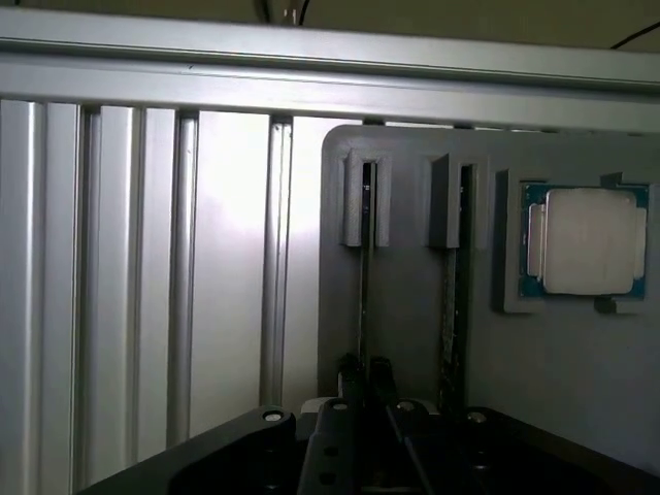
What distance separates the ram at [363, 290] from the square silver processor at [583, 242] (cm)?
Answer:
8.7 cm
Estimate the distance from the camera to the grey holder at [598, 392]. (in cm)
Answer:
17.3 cm
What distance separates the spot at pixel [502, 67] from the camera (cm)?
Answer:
17.7 cm
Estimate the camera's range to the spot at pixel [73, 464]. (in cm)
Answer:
17.2 cm
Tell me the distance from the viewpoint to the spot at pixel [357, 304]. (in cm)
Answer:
16.4 cm
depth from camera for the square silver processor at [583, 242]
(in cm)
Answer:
15.7 cm
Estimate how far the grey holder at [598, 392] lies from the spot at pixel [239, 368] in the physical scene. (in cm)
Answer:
15.5 cm
